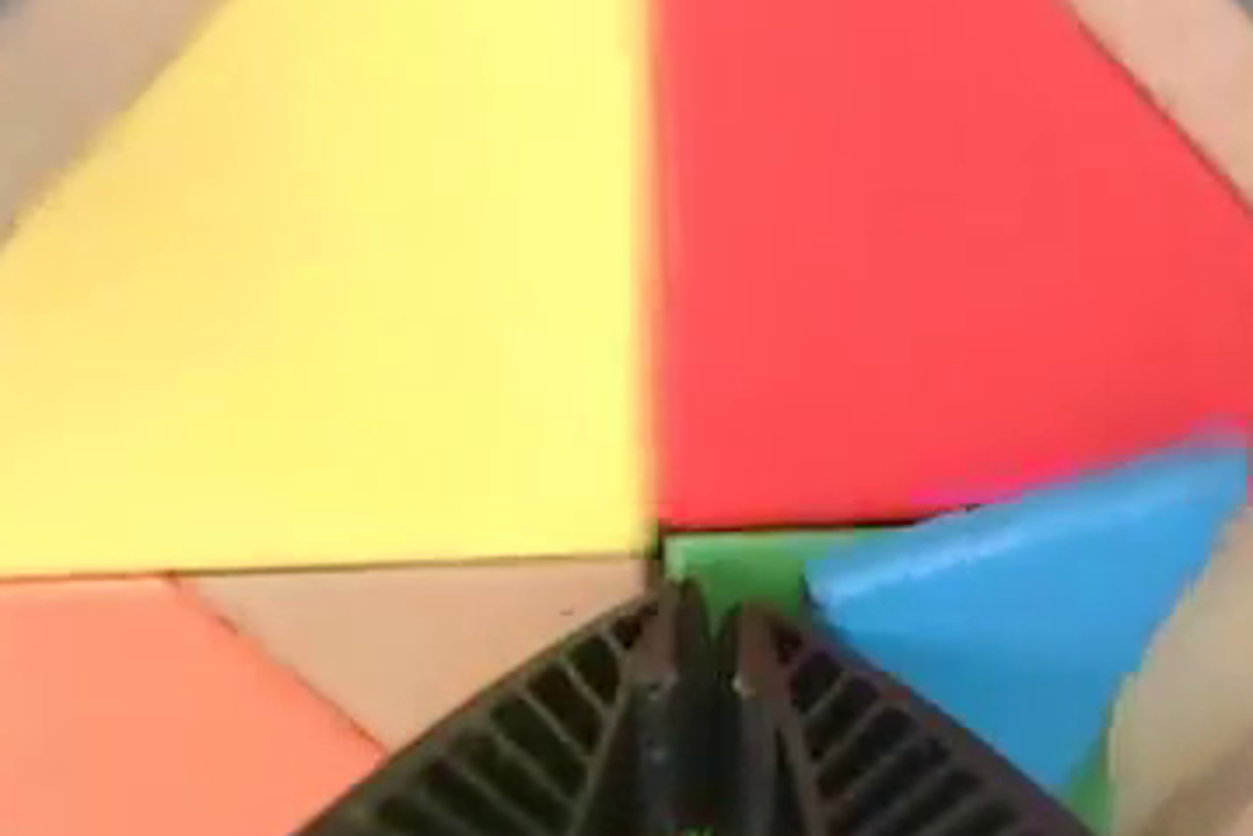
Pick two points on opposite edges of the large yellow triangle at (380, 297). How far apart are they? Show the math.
Physical size: about 5.0 cm
Edges: (155, 85), (639, 541)
Size in pixels = sqrt((639 - 155)^2 + (541 - 85)^2) = 665 px
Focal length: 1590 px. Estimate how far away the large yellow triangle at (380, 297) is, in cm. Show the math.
Depth = focal length * physical size / size in pixels = 1590 * 5.0 / 665 = 12.0 cm
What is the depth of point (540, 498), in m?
0.126
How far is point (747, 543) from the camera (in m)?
0.129
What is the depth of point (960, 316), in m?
0.128
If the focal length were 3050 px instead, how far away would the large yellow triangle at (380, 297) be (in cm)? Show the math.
Depth = focal length * physical size / size in pixels = 3050 * 5.0 / 665 = 22.9 cm
